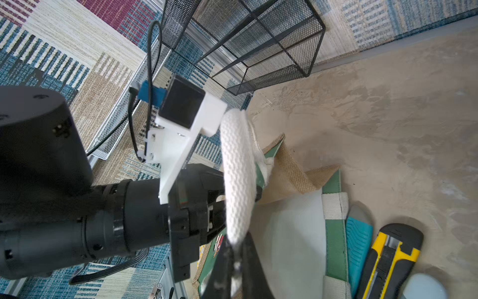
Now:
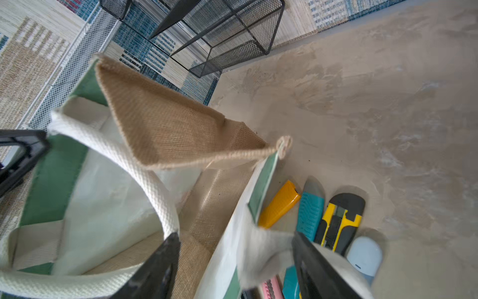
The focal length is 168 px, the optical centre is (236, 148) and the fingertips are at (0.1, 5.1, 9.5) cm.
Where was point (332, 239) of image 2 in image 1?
[385, 271]
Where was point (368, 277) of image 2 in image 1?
out of view
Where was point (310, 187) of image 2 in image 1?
[356, 213]
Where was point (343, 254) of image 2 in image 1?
[398, 290]
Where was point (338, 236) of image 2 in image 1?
[392, 269]
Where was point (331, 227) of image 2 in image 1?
[383, 259]
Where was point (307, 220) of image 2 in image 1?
[353, 247]
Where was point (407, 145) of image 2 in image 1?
[475, 177]
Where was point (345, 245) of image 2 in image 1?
[401, 279]
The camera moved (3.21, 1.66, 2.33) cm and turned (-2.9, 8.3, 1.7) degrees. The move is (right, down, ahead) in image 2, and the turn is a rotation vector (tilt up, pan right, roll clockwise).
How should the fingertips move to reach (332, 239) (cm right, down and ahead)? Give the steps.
In image 1: (385, 271)
Lens distortion: small
Corrected for the turn = (385, 271) rotated by (2.9, -8.3, -1.7) degrees = (345, 243)
Disparity in x = 345 - 332 = 13 px
Pixels from centre = 345 - 236 = 109 px
Depth = (focal length * move right - pixels from centre * move ahead) / disparity = (168 * 3.21 - 109 * 2.33) / 13 = (539.28 - 253.97) / 13 = 285.31 / 13 = 21.9 cm
Right of the camera: about 12.6 cm
Down from the camera: about 11.1 cm
From the fingertips = (right, down, depth) - fingertips = (12.6, 11.1, 21.9) - (0.1, 5.1, 9.5) = (12.5, 6.0, 12.4) cm
Would closing now pinch that exact spot? no
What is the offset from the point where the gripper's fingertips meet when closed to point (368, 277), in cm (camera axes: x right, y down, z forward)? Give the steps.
In image 1: out of view, so can't triangulate
Estimated depth: about 18.4 cm
Right of the camera: about 14.5 cm
Down from the camera: about 13.2 cm
From the fingertips = (right, down, depth) - fingertips = (14.5, 13.2, 18.4) - (0.1, 5.1, 9.5) = (14.4, 8.1, 8.9) cm
Would closing now pinch that exact spot? no
